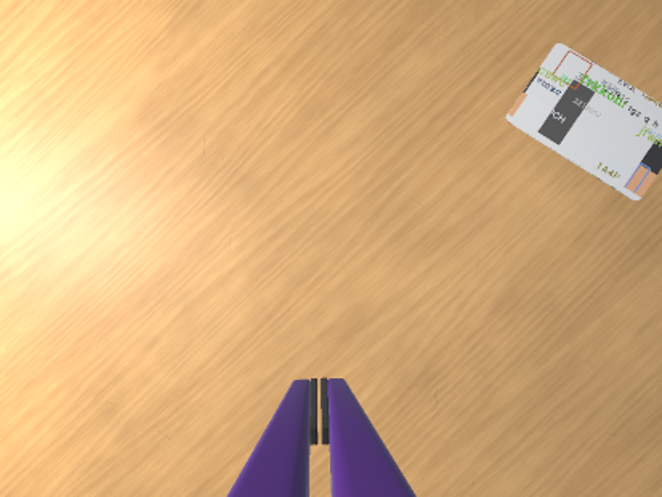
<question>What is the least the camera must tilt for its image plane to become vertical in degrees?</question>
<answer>84</answer>
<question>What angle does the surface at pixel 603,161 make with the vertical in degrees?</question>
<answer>90</answer>
